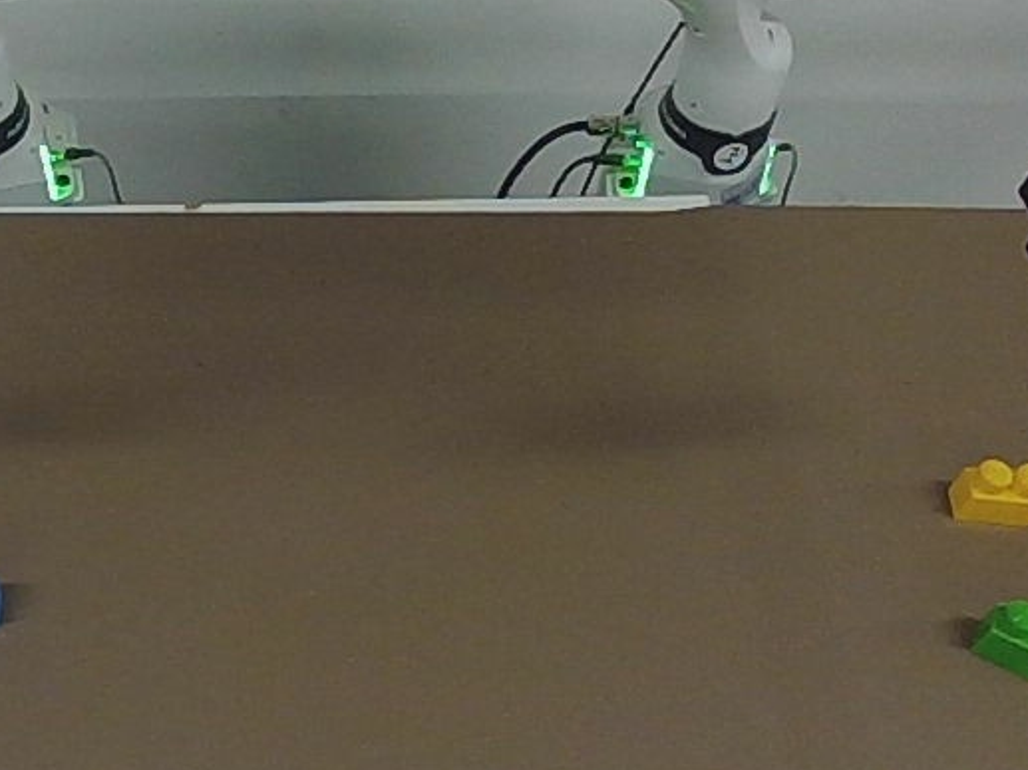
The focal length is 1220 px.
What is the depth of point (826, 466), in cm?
106.7
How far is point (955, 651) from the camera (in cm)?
96.6
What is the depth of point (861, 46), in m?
1.872
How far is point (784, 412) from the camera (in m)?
1.101
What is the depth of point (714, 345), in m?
1.146
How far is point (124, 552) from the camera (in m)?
1.012
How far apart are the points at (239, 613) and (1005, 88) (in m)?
1.650
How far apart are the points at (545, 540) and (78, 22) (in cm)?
116.6
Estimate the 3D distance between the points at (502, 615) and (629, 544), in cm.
13.0
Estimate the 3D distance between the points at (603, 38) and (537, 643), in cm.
119.1
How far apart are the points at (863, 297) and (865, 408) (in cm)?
13.8
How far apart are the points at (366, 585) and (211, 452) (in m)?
0.190
